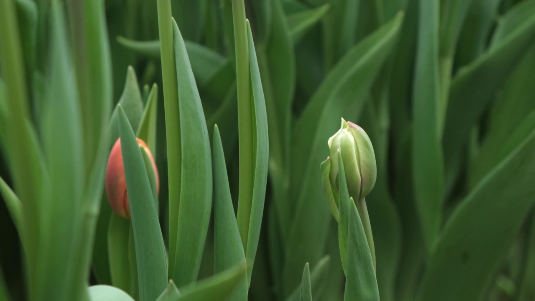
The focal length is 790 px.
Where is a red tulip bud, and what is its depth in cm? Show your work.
Pixel: (120, 179)
Edge pixels: (116, 212), (136, 138)
Size in the image = √((136 − 116)² + (212 − 138)²) = 77 px
True size ≈ 4.7 cm
Distance from the camera = focal length × true size ÷ size in the image = 790 × 4.7 ÷ 77 = 48.2 cm
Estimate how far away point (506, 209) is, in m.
0.696
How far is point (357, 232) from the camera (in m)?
0.432
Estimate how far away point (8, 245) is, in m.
0.665
